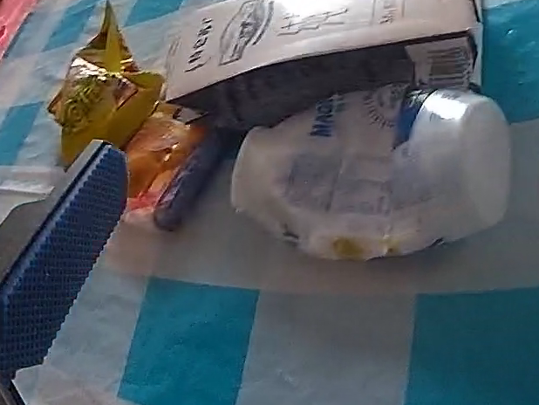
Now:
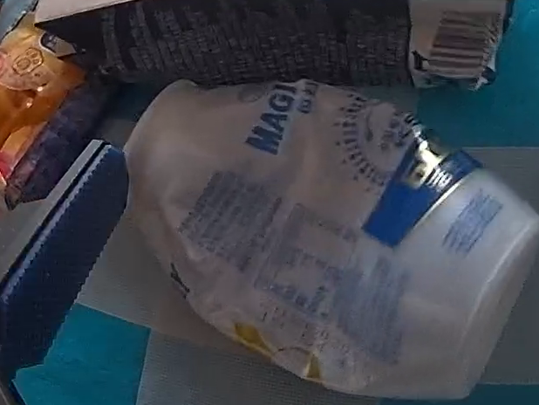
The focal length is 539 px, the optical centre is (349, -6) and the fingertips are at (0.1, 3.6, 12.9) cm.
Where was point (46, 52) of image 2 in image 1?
[176, 122]
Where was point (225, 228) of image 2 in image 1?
[311, 188]
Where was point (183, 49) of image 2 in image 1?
[272, 101]
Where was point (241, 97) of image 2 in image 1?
[303, 116]
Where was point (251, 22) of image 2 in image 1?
[313, 77]
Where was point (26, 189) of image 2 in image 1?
[169, 211]
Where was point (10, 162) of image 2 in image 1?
[155, 196]
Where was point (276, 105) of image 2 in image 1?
[322, 111]
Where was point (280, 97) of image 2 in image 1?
[324, 106]
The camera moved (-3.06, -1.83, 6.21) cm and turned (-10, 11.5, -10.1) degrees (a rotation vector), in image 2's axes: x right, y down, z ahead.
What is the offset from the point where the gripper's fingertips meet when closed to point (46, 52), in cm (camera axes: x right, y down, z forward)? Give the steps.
In image 1: (176, 122)
Lens distortion: large, but it has little effect on this depth
Without the rotation = (176, 122) rotated by (10, -11.5, 10.1) degrees = (39, -11)
Shift in y = -11 − 52 = -63 px
Pixels from centre = -11 − (-6) = -5 px
Depth = (focal length × move down − pixels from centre × move ahead) / shift = (539 × (-1.83) − (-5) × 6.21) / (-63) = (-986.37 − (-31.05)) / (-63) = -955.32 / (-63) = 15.2 cm
Right of the camera ≈ -9.7 cm
Down from the camera ≈ 1.9 cm
From the fingertips = (right, down, depth) − fingertips = (-9.7, 1.9, 15.2) − (0.1, 3.6, 12.9) = (-9.8, -1.7, 2.3) cm
Between the fingers? no
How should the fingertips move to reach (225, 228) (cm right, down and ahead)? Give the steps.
In image 1: (311, 188)
Lens distortion: large, but it has little effect on this depth
Without the rotation = (311, 188) rotated by (10, -11.5, 10.1) degrees = (178, 74)
Shift in y = 74 − 228 = -154 px
Pixels from centre = 74 − (-6) = 80 px
Depth = (focal length × move down − pixels from centre × move ahead) / shift = (539 × (-1.83) − 80 × 6.21) / (-154) = (-986.37 − 496.8) / (-154) = -1483.17 / (-154) = 9.6 cm
Right of the camera ≈ -2.4 cm
Down from the camera ≈ 4.6 cm
From the fingertips = (right, down, depth) − fingertips = (-2.4, 4.6, 9.6) − (0.1, 3.6, 12.9) = (-2.5, 1.0, -3.3) cm
Between the fingers? maybe
